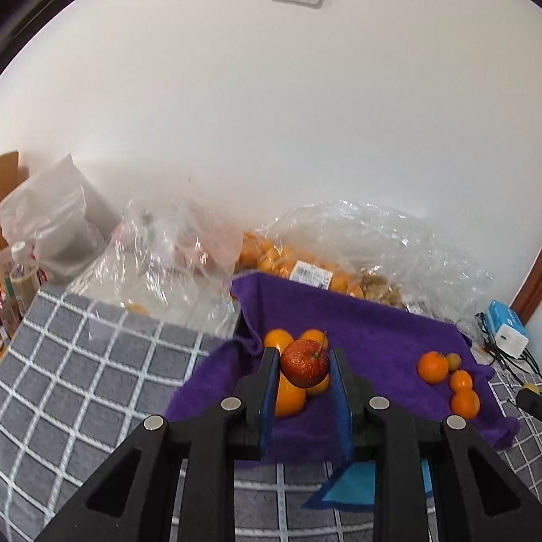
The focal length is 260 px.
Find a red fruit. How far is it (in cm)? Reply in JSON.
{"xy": [304, 360], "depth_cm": 11.0}
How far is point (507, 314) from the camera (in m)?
0.46
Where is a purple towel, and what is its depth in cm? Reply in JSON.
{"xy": [382, 341], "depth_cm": 33.2}
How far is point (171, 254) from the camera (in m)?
0.27
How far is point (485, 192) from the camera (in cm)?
41.9
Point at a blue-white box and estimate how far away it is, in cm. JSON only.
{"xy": [503, 324], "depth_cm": 42.0}
